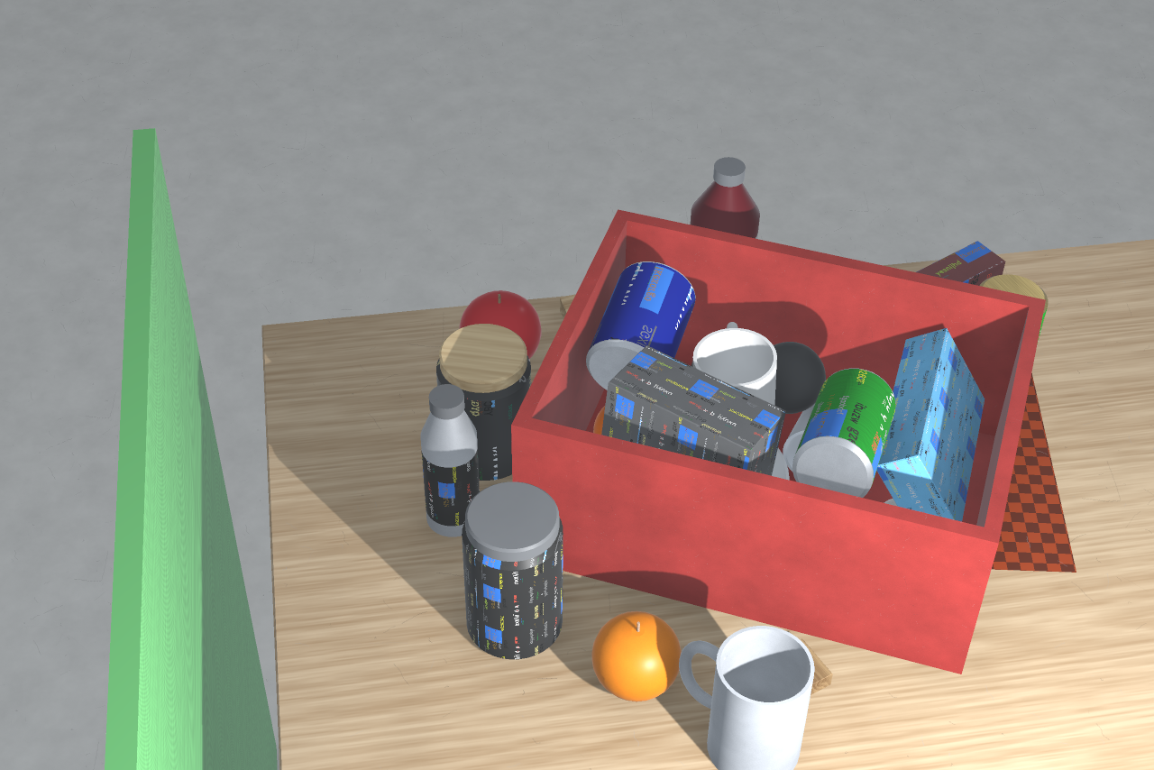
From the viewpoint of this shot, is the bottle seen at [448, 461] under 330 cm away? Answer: yes
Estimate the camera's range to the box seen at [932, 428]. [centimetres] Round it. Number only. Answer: 146
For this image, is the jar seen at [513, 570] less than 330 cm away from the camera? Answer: yes
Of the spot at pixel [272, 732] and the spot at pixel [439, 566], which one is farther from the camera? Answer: spot at pixel [272, 732]
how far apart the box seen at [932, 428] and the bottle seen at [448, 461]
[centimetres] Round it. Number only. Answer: 42
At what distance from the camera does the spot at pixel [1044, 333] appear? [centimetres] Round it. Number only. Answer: 175
